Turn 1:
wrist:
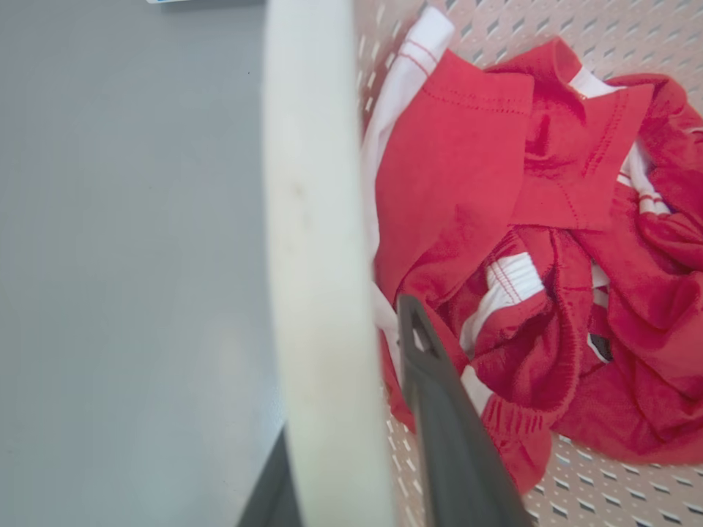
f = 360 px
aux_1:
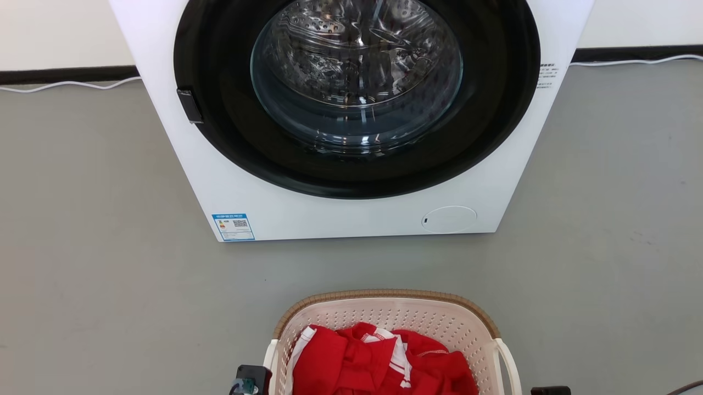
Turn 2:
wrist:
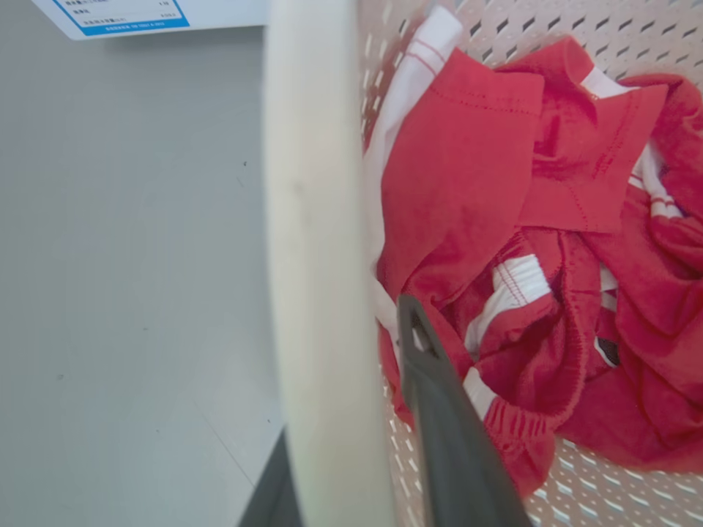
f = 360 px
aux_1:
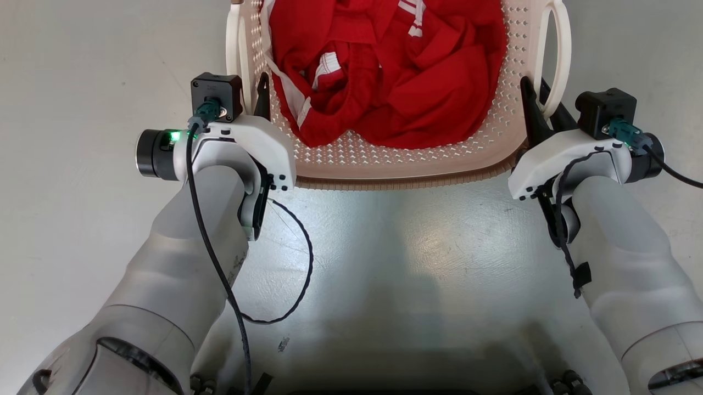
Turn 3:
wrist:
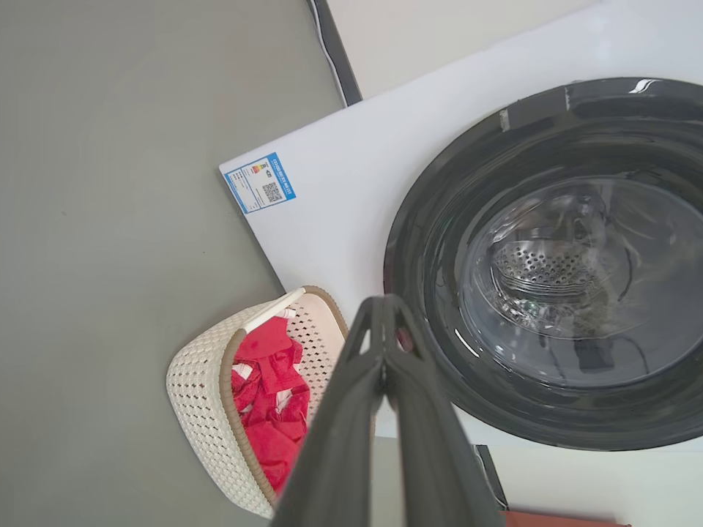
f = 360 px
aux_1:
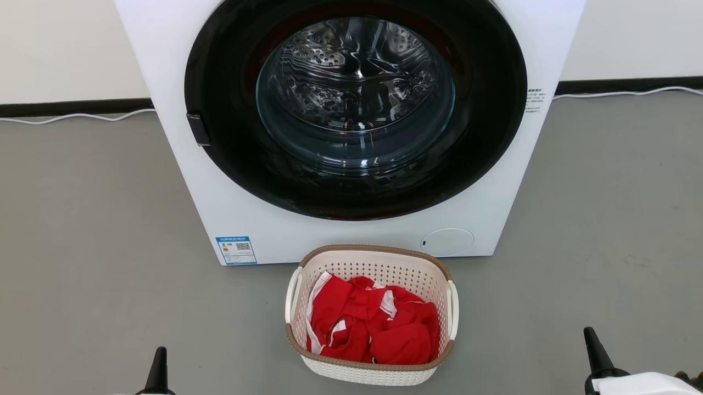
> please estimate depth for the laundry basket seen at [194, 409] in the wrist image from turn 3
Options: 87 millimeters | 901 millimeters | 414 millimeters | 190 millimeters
414 millimeters
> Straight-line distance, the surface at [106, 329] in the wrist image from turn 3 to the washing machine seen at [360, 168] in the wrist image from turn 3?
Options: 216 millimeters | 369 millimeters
369 millimeters
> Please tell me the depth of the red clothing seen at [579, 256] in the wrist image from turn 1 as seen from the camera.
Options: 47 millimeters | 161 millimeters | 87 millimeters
161 millimeters
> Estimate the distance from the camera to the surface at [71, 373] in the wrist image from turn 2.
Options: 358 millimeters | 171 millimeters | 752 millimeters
171 millimeters
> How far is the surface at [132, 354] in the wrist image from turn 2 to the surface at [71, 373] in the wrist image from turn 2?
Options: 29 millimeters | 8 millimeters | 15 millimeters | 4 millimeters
29 millimeters
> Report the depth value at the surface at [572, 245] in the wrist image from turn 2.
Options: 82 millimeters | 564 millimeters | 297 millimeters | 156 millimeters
156 millimeters
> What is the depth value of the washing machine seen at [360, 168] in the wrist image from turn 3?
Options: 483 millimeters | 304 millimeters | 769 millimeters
483 millimeters
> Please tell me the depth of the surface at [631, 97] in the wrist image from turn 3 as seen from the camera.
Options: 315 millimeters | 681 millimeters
315 millimeters
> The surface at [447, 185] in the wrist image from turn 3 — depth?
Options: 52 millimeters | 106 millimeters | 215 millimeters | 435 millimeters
435 millimeters
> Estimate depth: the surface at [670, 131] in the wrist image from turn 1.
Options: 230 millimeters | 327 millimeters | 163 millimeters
163 millimeters
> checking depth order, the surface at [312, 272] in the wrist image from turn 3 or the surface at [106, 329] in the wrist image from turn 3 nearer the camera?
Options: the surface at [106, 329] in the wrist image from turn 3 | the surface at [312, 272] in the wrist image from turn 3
the surface at [106, 329] in the wrist image from turn 3
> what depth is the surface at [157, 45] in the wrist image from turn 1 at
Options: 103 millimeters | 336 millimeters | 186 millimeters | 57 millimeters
186 millimeters
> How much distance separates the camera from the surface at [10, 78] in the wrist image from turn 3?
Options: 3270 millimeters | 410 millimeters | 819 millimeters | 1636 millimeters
410 millimeters
